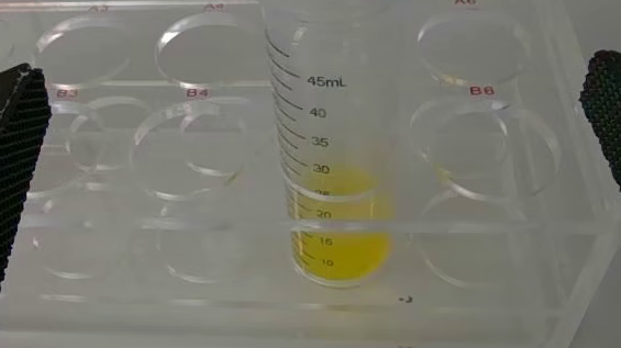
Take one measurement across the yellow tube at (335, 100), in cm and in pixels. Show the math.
True size ~ 2.6 cm
Endpoints: (274, 100), (397, 100)
Size in pixels = 397 - 274 = 123 px
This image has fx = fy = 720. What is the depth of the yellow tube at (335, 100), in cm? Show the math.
Distance = focal length * true size / size in pixels = 720 * 2.6 / 123 = 15.2 cm
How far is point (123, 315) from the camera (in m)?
0.223
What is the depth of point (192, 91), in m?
0.236
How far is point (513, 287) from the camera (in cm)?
20.9
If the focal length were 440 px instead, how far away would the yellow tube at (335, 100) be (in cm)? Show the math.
Distance = focal length * true size / size in pixels = 440 * 2.6 / 123 = 9.3 cm
